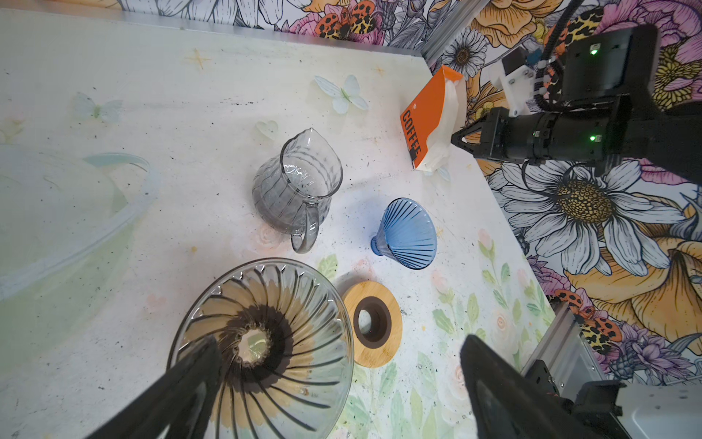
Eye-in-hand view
1. How far into the scene is point <586, 321>, counting from the camera? A rough figure will do.
60 cm
2. What's the depth to point <74, 30>? A rough figure will do.
30 cm
3. Checking: how far is point <521, 390> from point <502, 269>? A rough figure will do.
57 cm
4. Distance of point <354, 202> from the lens? A rough figure will do.
41 cm
5. What's the extra depth of point <349, 205> beyond point <521, 390>? A rough figure will do.
34 cm
